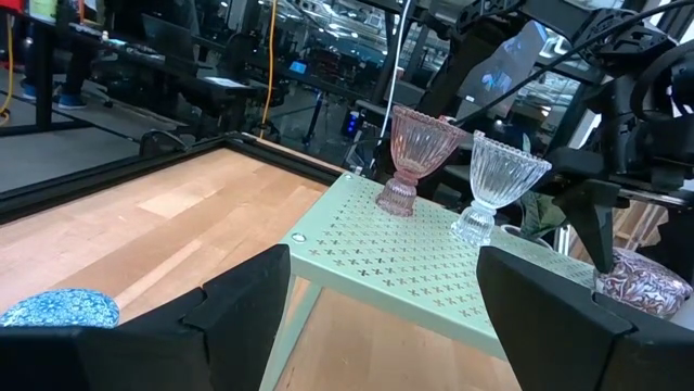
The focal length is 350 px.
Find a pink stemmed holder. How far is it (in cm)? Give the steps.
Position in the image: (425, 137)
Opposite edges: (397, 214), (433, 119)
Apparent size = sqrt((433 - 397)^2 + (214 - 119)^2) = 102 px
True size ≈ 9.0 cm
Depth = focal length * true size / apparent size = 350 * 9.0 / 102 = 30.9 cm
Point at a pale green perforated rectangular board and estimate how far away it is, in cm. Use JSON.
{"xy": [376, 255], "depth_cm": 23.8}
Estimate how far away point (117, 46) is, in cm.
188.4
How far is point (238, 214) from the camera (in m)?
0.514
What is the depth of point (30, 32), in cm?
238.8
